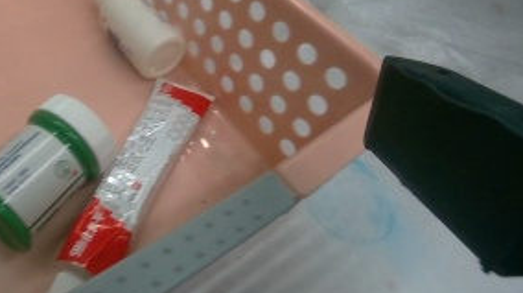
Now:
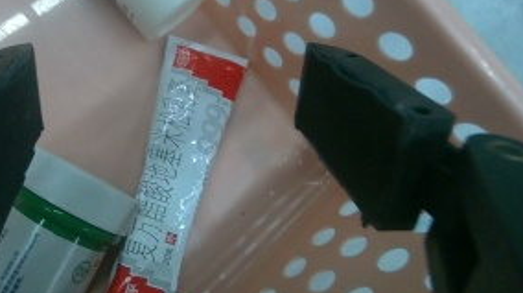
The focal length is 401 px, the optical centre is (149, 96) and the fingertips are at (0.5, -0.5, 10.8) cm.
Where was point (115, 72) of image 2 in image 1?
[116, 96]
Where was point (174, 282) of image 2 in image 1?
[133, 218]
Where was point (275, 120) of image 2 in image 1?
[235, 142]
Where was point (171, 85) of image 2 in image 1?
[155, 101]
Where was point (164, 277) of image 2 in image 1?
[127, 212]
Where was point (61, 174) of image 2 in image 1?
[65, 100]
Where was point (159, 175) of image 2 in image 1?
[135, 148]
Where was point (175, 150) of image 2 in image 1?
[151, 135]
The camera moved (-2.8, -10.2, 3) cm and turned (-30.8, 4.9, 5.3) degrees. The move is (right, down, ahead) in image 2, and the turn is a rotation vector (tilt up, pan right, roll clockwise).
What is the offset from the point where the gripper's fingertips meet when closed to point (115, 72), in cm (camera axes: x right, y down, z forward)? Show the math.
Same point in image 1: (116, 96)
Lens distortion: small
With the camera's turn undone = (116, 96) rotated by (30.8, -4.9, -5.3) degrees = (61, -139)
Disparity in y = -139 - 72 = -211 px
Pixels from centre = -139 - 96 = -235 px
Depth = (focal length × move down - pixels from centre × move ahead) / disparity = (401 × (-10.2) - (-235) × 3) / (-211) = (-4090.2 - (-705)) / (-211) = -3385.2 / (-211) = 16.0 cm
Right of the camera = (x - centre x) × depth / focal length = (115 - 149) × 16.0 / 401 = -1.4 cm
Down from the camera = (y - centre y) × depth / focal length = (72 - 96) × 16.0 / 401 = -1.0 cm
From the fingertips = (right, down, depth) - fingertips = (-1.4, -1.0, 16.0) - (0.5, -0.5, 10.8) = (-1.9, -0.5, 5.2) cm
Between the fingers? no
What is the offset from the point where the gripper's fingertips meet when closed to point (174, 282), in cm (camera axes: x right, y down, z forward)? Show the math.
Same point in image 1: (133, 218)
Lens distortion: small
With the camera's turn undone = (133, 218) rotated by (30.8, -4.9, -5.3) degrees = (99, 0)
Disparity in y = 0 - 282 = -282 px
Pixels from centre = 0 - 96 = -96 px
Depth = (focal length × move down - pixels from centre × move ahead) / disparity = (401 × (-10.2) - (-96) × 3) / (-282) = (-4090.2 - (-288)) / (-282) = -3802.2 / (-282) = 13.5 cm
Right of the camera = (x - centre x) × depth / focal length = (174 - 149) × 13.5 / 401 = 0.8 cm
Down from the camera = (y - centre y) × depth / focal length = (282 - 96) × 13.5 / 401 = 6.3 cm
From the fingertips = (right, down, depth) - fingertips = (0.8, 6.3, 13.5) - (0.5, -0.5, 10.8) = (0.3, 6.8, 2.7) cm
Between the fingers? no
